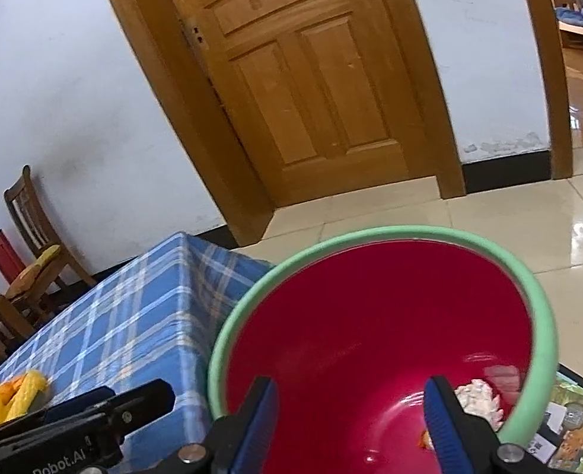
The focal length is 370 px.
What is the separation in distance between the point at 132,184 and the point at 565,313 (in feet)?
5.592

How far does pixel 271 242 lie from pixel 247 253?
12.1 cm

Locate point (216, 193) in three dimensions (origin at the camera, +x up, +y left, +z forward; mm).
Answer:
(186, 315, 1506)

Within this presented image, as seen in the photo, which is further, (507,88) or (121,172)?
(121,172)

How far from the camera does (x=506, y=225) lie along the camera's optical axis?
101.1cm

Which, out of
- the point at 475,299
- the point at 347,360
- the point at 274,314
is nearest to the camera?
the point at 475,299

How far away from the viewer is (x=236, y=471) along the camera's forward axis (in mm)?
70

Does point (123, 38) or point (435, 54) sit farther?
point (123, 38)

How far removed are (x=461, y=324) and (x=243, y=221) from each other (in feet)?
4.272

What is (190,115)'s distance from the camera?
1342 millimetres

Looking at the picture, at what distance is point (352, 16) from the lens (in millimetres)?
1168

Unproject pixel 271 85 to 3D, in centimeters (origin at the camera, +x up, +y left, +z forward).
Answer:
(63.5, 9.8, 142.9)

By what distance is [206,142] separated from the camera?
1411 millimetres

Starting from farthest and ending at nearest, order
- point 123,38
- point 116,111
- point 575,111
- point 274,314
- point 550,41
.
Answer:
point 575,111 > point 116,111 > point 123,38 > point 550,41 > point 274,314

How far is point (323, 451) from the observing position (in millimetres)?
335

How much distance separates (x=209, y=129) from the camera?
4.715 ft

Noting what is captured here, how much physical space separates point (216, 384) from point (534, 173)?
131.3 cm

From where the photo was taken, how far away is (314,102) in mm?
1426

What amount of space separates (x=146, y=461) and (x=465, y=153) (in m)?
1.275

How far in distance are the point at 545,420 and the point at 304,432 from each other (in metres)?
0.280

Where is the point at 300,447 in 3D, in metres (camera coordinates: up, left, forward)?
(-0.198, -0.003, 0.305)

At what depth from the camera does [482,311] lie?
0.907 feet

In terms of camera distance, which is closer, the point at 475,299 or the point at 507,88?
the point at 475,299
